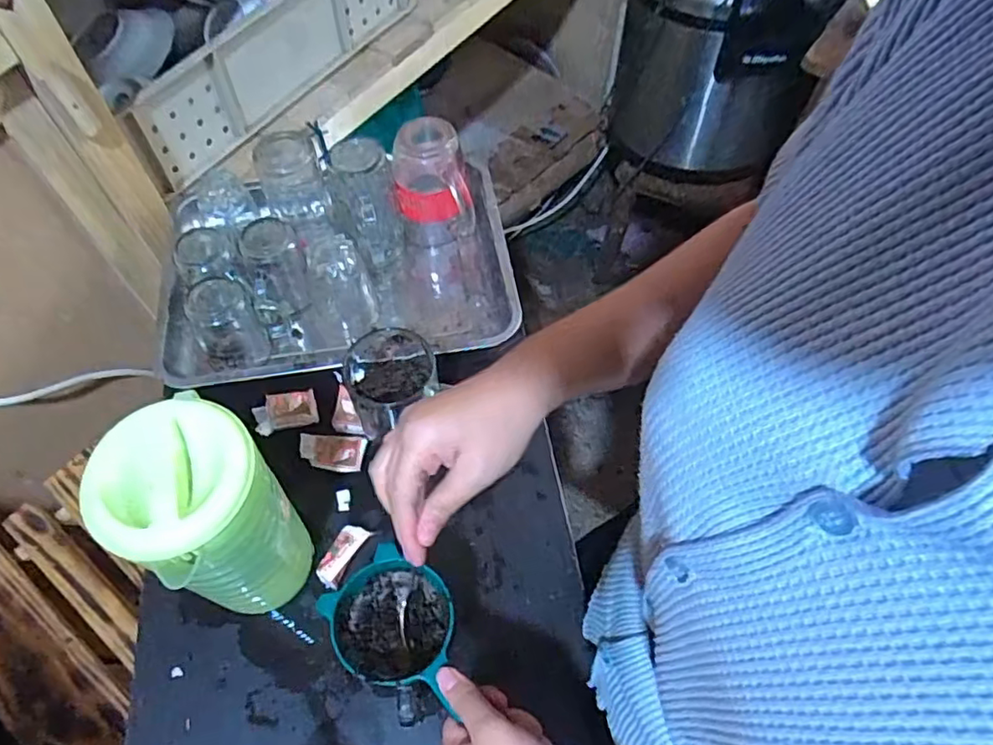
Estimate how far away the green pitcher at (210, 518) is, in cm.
46.8
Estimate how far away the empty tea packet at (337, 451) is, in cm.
58.9
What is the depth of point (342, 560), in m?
0.525
